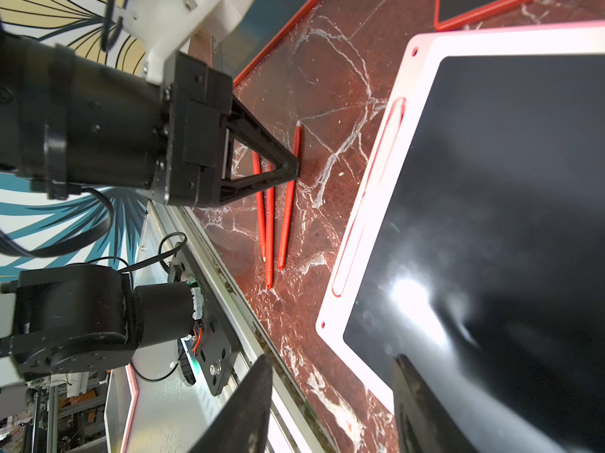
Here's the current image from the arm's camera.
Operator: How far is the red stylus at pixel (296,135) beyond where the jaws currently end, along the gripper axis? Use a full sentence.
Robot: Measured along the approach axis, the fingertips are short of the red stylus at pixel (296,135) by 16.0 cm.
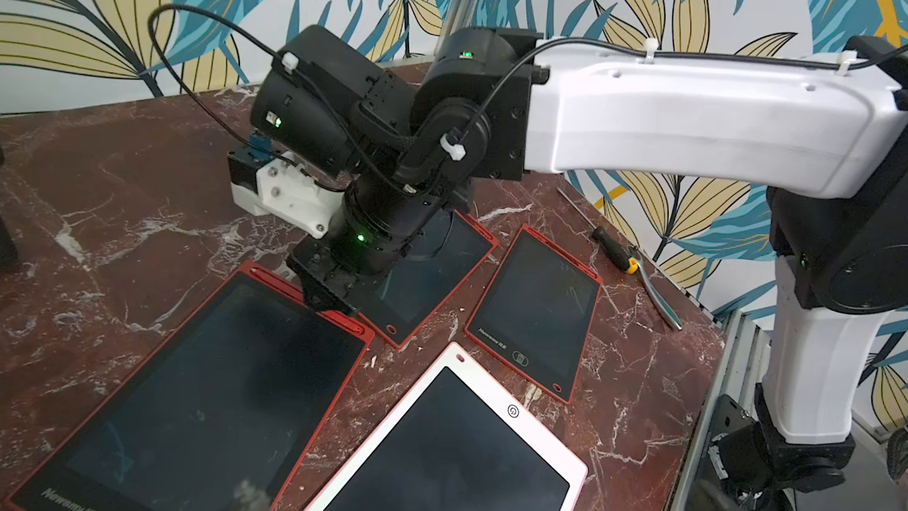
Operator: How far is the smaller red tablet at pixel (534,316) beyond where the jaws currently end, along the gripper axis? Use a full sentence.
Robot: Measured along the approach axis, the fingertips are short of the smaller red tablet at pixel (534,316) by 38.3 cm.
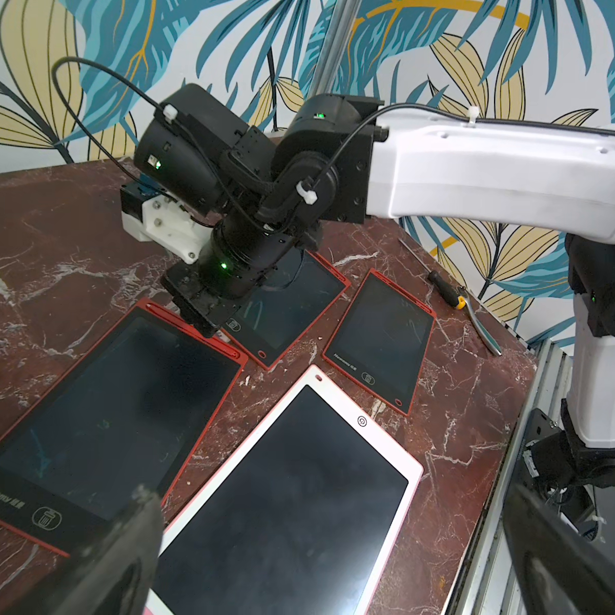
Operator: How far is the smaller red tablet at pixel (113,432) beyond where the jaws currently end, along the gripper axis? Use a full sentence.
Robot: Measured along the approach axis, the fingertips are short of the smaller red tablet at pixel (113,432) by 17.8 cm.
